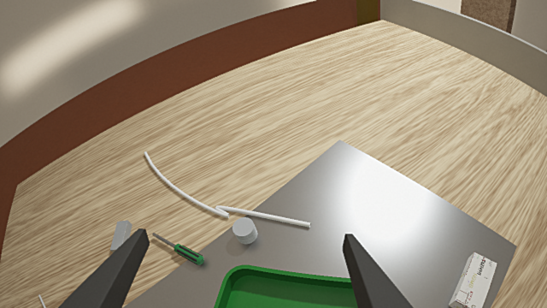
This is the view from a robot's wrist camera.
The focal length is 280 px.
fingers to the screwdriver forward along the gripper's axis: 20.9 cm
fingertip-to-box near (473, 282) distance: 33.1 cm
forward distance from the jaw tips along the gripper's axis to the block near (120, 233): 24.7 cm
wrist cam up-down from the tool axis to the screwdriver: 21.3 cm down
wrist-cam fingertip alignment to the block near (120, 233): 25.1 cm left; 22.3 cm down
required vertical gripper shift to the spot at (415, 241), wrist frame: 17.9 cm down
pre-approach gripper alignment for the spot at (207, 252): 8.5 cm left; 22.1 cm down
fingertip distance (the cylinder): 28.9 cm
